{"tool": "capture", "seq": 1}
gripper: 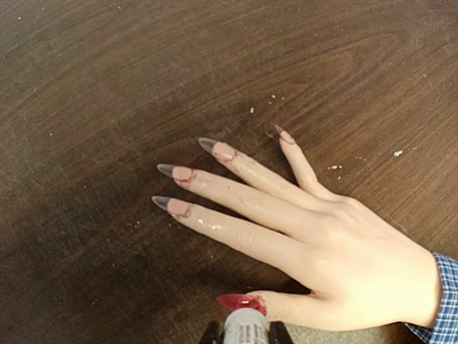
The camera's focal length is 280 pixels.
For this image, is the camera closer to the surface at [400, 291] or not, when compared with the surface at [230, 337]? nope
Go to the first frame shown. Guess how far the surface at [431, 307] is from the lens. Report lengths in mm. 131 mm
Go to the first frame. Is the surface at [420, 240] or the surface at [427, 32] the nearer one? the surface at [420, 240]
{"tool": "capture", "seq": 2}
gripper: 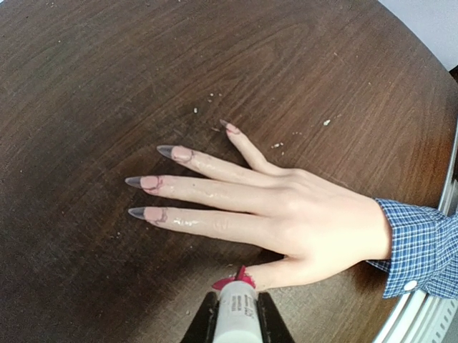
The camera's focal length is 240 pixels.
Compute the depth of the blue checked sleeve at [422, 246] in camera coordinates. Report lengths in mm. 151 mm
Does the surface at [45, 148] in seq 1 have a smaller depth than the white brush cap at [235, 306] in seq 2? nope
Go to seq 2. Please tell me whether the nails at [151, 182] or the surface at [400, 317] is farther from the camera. the surface at [400, 317]
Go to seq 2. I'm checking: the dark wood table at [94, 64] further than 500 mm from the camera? nope
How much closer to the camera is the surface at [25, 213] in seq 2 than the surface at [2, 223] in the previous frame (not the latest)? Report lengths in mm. 37 mm
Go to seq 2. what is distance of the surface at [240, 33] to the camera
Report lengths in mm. 230 mm
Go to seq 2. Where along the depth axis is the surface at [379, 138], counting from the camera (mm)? 230 mm
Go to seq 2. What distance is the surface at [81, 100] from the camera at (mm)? 182 mm
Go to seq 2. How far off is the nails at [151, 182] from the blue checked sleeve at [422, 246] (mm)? 211 mm
